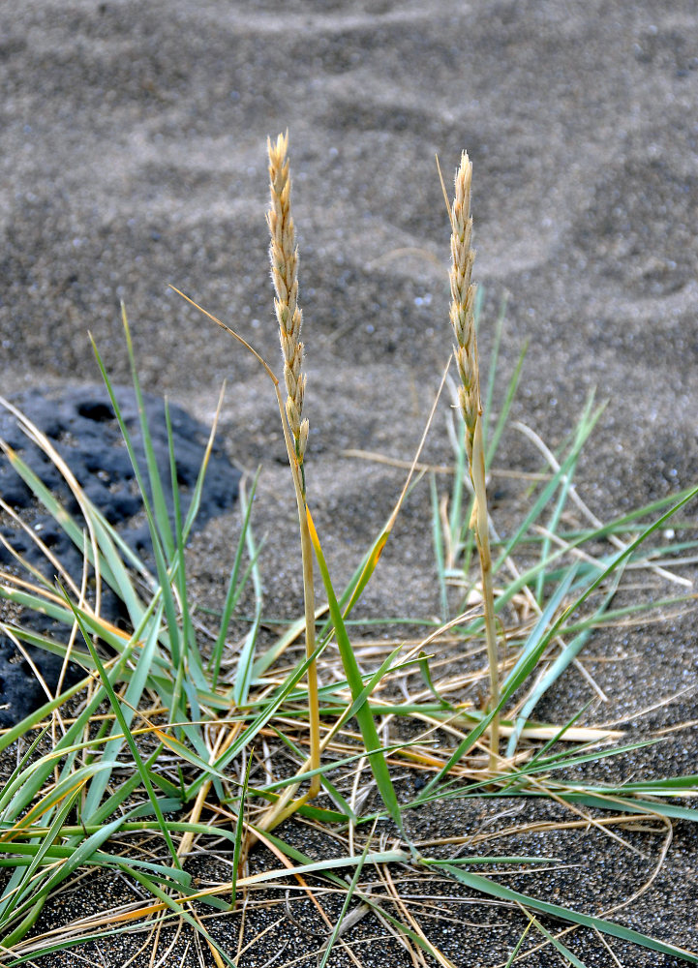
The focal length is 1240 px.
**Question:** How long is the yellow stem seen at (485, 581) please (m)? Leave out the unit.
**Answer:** 0.197

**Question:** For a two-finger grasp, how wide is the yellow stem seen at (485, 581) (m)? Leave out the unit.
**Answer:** 0.005

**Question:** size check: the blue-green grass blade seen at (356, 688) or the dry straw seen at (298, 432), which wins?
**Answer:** dry straw

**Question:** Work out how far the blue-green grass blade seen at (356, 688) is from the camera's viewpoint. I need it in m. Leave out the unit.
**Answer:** 0.682

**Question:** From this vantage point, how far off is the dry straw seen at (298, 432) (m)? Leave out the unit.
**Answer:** 0.618

